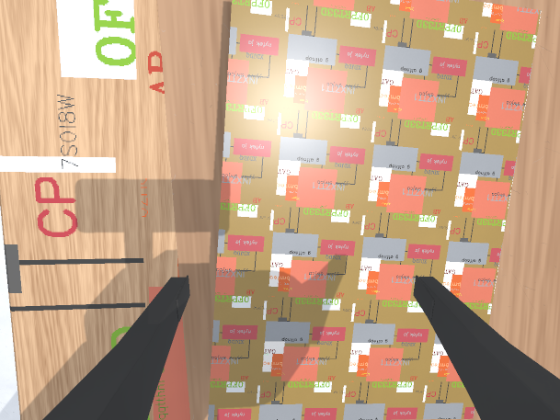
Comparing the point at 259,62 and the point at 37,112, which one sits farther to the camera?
the point at 37,112

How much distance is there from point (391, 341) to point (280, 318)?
6.9 centimetres

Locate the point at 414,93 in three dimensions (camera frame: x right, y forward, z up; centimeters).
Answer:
(7.3, 20.7, 6.3)

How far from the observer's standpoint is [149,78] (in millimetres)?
224

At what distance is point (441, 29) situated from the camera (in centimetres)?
20.4

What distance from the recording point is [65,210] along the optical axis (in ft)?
0.753

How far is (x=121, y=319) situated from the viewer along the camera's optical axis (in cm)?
24.4

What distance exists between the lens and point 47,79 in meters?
0.217

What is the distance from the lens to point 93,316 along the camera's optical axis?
242 millimetres

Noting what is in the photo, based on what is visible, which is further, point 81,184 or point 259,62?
point 81,184

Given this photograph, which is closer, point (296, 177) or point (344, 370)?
point (296, 177)

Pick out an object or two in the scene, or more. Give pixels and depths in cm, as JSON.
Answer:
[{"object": "book", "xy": [360, 197], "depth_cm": 21.2}]

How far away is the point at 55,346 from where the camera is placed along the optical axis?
241 mm

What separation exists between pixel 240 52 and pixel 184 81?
0.161 ft

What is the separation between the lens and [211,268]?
0.801 feet

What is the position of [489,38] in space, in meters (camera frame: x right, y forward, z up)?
(0.114, 0.208, 0.093)

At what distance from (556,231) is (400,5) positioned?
0.638 ft

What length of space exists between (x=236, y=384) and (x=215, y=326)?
3.8 cm
